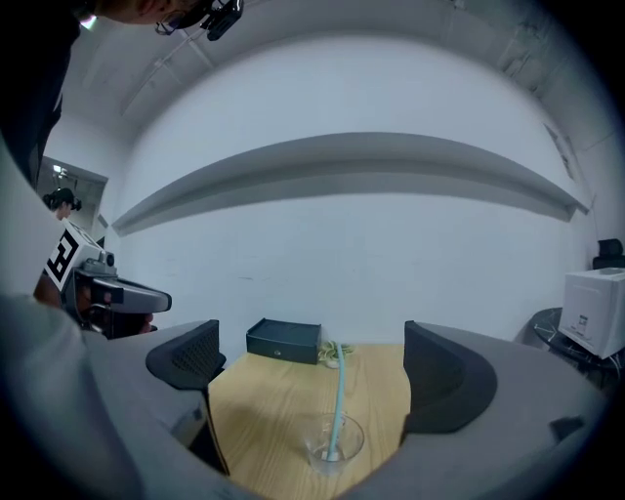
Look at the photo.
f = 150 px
[request] So how far away from us is the spot at pixel (416, 257) in this picture?
[reply] 483 mm.
[request] Give me the range from the camera to the spot at pixel (336, 381).
[reply] 321 mm.
[request] Estimate how far from the lens the spot at pixel (214, 242) is.
[reply] 660 mm.
[request] Find the distance between the spot at pixel (311, 172) and the camera.
[reply] 582 mm.
